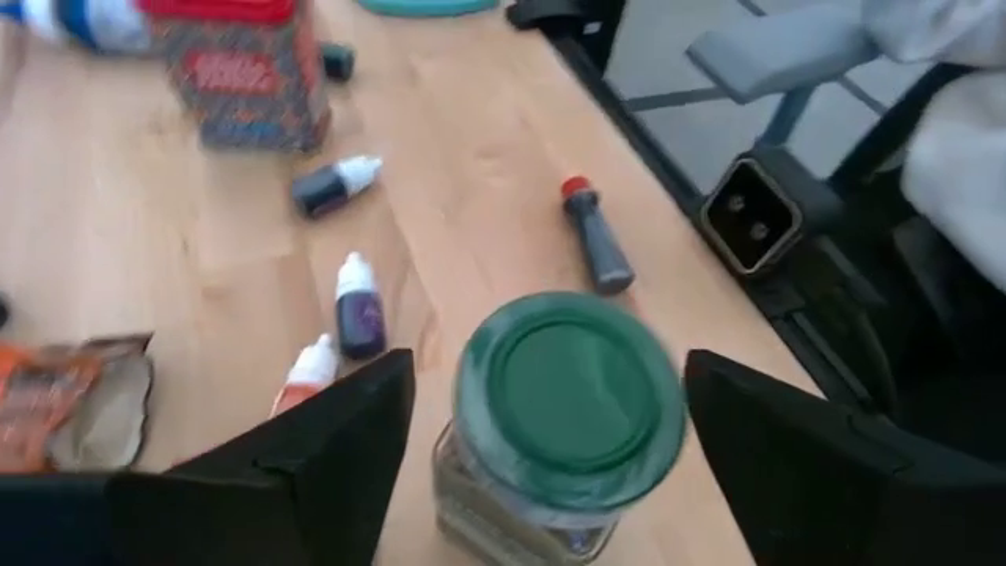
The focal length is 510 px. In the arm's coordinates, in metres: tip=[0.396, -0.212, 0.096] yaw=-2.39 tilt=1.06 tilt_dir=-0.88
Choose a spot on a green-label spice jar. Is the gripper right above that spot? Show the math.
Green-label spice jar: at (557, 448)
Where the gripper would land: (554, 376)
Gap right in the picture ≈ -0.002 m
Gap up in the picture ≈ -0.020 m
Picture right, in the arm's axes = (cos(yaw), sin(yaw)) = (cos(-2.39), sin(-2.39)) = (-0.731, -0.683)
Picture up, in the arm's axes = (-sin(yaw), cos(yaw)) = (0.683, -0.731)
Move = gap right × picture right + gap up × picture up = -0.002 × (-0.731, -0.683) + (-0.020) × (0.683, -0.731) = (-0.012, 0.016) m
New position = tip + move = (0.396, -0.212) + (-0.012, 0.016) = (0.384, -0.196) m
Length of the move = √((-0.012)² + 0.016²) = 0.02000 m
Lined up (within 0.02 m)? 0.02000 ≥ 0.02, so no
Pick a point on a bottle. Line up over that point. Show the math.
Bottle: at (357, 299)
Where the gripper would land: (554, 376)
Gap right in the picture ≈ -0.064 m
Gap up in the picture ≈ 0.075 m
Picture right, in the arm's axes = (cos(yaw), sin(yaw)) = (cos(-2.39), sin(-2.39)) = (-0.731, -0.683)
Picture up, in the arm's axes = (-sin(yaw), cos(yaw)) = (0.683, -0.731)
Move = gap right × picture right + gap up × picture up = -0.064 × (-0.731, -0.683) + 0.075 × (0.683, -0.731) = (0.098, -0.011) m
New position = tip + move = (0.396, -0.212) + (0.098, -0.011) = (0.494, -0.223) m
Length of the move = √(0.098² + (-0.011)²) = 0.099 m
Lined up before moving (within 0.02 m)? 0.099 ≥ 0.02, so no
